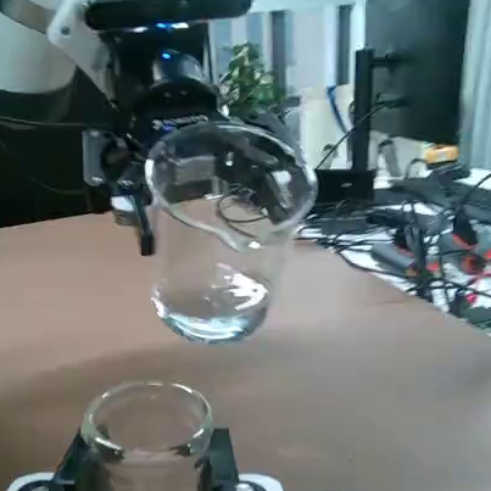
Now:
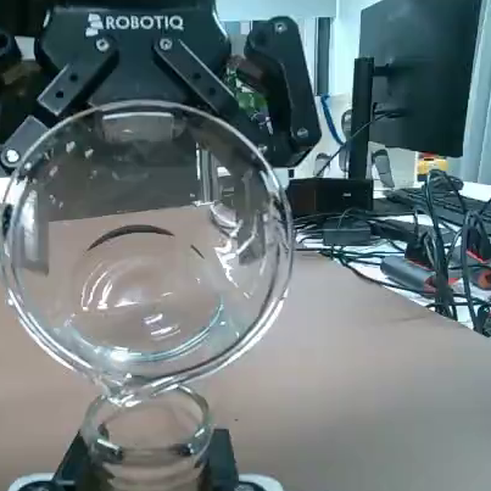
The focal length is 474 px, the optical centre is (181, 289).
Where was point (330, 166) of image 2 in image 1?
[336, 156]
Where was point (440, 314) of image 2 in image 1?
[419, 298]
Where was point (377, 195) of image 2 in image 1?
[379, 185]
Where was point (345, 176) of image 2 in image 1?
[348, 166]
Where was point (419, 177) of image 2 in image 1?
[427, 165]
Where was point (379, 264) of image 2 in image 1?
[369, 252]
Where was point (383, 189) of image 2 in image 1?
[388, 178]
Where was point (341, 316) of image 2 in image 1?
[326, 300]
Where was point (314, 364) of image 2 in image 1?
[293, 344]
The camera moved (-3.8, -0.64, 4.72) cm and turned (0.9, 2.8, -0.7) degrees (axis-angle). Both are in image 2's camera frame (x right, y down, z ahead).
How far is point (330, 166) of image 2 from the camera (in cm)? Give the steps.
Same point in image 1: (336, 156)
Lens distortion: small
Corrected for the turn = (336, 156) rotated by (-0.9, -2.8, 0.7) degrees = (312, 168)
Parallax in x = 312 - 330 = -18 px
Pixels from centre = 312 - 181 = 131 px
Depth = (focal length × move right - pixels from centre × move ahead) / parallax = (474 × (-3.8) - 131 × 4.72) / (-18) = (-1801.2 - 618.32) / (-18) = -2419.52 / (-18) = 134.4 cm
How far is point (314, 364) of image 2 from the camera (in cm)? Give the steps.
Same point in image 1: (293, 344)
Lens distortion: small
Corrected for the turn = (293, 344) rotated by (-0.9, -2.8, 0.7) degrees = (268, 352)
Parallax in x = 268 - 314 = -46 px
Pixels from centre = 268 - 181 = 87 px
Depth = (focal length × move right - pixels from centre × move ahead) / parallax = (474 × (-3.8) - 87 × 4.72) / (-46) = (-1801.2 - 410.64) / (-46) = -2211.84 / (-46) = 48.1 cm
